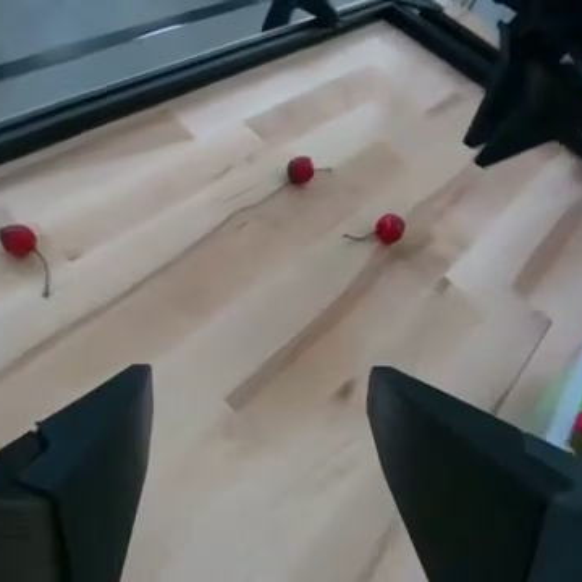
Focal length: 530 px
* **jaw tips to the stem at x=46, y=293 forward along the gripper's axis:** 21 centimeters.
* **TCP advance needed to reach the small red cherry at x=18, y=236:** 22 centimeters.
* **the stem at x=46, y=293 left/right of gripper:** Left.
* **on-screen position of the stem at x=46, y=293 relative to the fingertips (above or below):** Above.
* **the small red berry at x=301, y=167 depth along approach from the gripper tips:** 35 centimeters.
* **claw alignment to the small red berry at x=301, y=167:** 6 centimeters to the right and 1 centimeter up.
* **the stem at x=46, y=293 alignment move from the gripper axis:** Go 11 centimeters to the left and 5 centimeters down.
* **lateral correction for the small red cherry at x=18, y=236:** 13 centimeters to the left.
